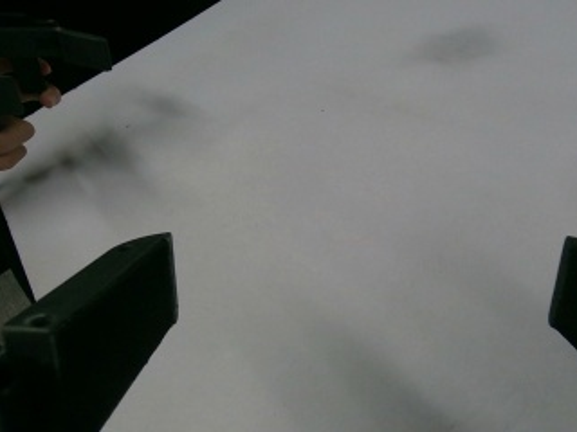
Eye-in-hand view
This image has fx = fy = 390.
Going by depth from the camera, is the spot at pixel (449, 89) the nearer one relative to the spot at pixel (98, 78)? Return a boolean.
True
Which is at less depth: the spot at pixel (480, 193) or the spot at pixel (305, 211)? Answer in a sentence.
The spot at pixel (480, 193) is nearer the lens.
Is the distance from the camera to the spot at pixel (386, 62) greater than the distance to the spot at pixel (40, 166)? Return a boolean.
False
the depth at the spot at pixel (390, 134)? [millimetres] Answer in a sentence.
It's roughly 256 mm from the lens.
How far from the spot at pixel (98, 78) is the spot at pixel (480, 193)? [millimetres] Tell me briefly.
Approximately 516 mm.
